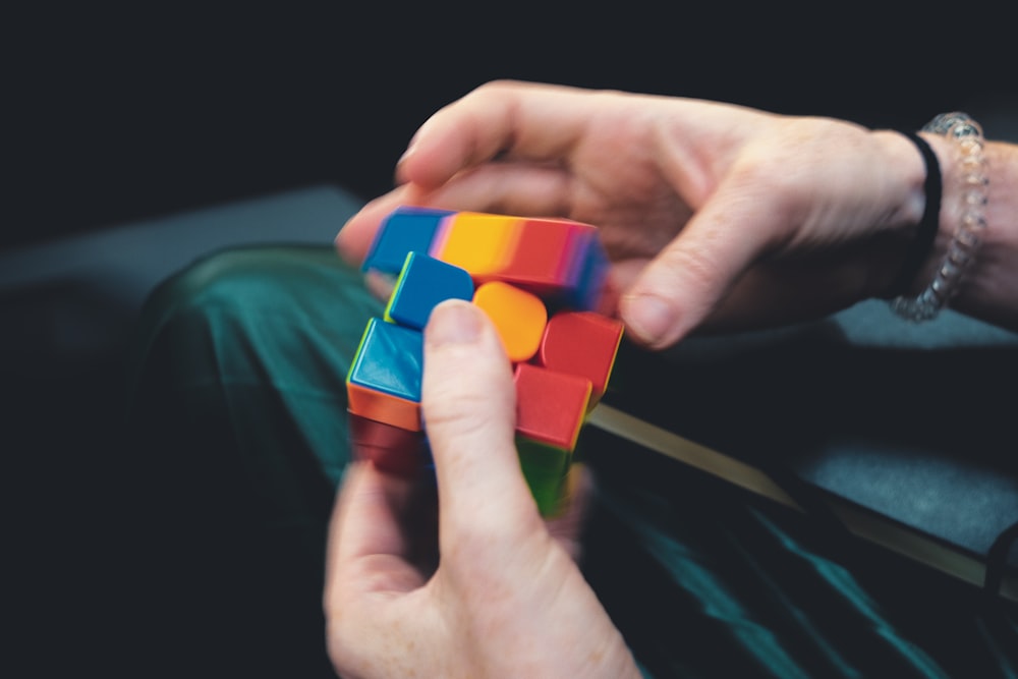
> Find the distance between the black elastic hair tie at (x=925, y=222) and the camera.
29.2 centimeters
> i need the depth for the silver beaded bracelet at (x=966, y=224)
29.3 centimeters
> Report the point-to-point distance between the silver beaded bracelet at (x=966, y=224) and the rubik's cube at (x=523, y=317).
14.9 centimeters
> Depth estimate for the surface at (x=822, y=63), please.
41.2 centimeters
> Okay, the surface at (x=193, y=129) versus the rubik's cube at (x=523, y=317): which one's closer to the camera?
the rubik's cube at (x=523, y=317)
